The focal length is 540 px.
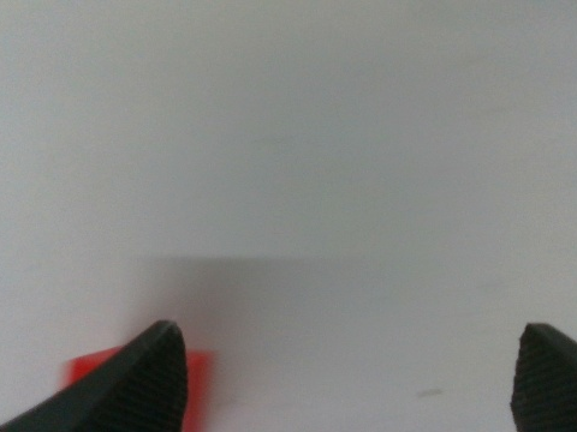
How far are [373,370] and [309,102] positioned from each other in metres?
0.147

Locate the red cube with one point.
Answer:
(195, 391)

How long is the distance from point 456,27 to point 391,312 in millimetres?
159

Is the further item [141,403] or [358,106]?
[358,106]

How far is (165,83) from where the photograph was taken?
1.019ft

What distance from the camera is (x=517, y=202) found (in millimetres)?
278

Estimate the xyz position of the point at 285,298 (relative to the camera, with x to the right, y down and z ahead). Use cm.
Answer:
(-0.2, 4.3, 28.5)

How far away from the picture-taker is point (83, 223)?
11.95 inches

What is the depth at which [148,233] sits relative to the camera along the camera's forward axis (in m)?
0.299

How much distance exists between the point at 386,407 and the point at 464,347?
5.0 centimetres

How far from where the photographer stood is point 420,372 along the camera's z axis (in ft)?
0.891

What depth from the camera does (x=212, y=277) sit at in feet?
0.955

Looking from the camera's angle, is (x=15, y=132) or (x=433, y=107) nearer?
(x=433, y=107)

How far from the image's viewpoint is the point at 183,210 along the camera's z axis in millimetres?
298

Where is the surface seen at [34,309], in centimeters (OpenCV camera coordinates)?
(-13.6, 5.0, 29.9)

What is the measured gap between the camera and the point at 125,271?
0.297 metres

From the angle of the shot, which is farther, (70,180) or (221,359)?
(70,180)

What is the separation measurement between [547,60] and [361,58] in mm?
99
